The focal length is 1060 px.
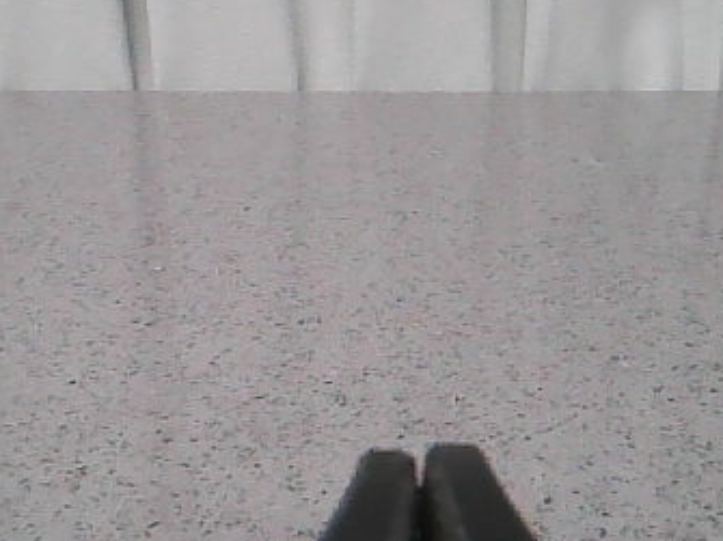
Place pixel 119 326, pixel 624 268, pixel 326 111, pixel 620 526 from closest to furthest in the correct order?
pixel 620 526
pixel 119 326
pixel 624 268
pixel 326 111

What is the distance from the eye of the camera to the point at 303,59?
0.759 m

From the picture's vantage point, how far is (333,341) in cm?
40.8

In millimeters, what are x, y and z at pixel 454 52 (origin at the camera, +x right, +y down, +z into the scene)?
(66, -155, 749)

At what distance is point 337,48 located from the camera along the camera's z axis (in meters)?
0.754

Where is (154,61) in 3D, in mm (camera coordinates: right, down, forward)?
(-145, -147, 753)

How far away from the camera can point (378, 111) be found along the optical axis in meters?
0.704

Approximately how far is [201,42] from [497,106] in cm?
21.1

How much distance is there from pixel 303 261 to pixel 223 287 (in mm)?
43

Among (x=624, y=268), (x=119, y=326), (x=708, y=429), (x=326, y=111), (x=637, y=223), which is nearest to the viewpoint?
(x=708, y=429)

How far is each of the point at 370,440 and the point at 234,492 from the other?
0.158 feet

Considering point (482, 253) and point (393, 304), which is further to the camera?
point (482, 253)

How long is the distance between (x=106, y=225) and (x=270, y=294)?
0.119 m

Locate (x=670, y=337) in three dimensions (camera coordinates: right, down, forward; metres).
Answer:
(0.119, 0.026, 0.406)

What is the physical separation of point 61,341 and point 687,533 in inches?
9.46

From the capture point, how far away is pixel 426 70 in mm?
752

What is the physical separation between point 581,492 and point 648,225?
0.752 feet

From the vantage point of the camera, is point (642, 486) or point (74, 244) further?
point (74, 244)

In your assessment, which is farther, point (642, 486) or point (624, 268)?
point (624, 268)

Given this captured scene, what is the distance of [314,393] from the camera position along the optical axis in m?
0.372

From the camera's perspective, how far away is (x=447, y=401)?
365 millimetres

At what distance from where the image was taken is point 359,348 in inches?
15.81

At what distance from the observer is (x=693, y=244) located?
1.603 ft
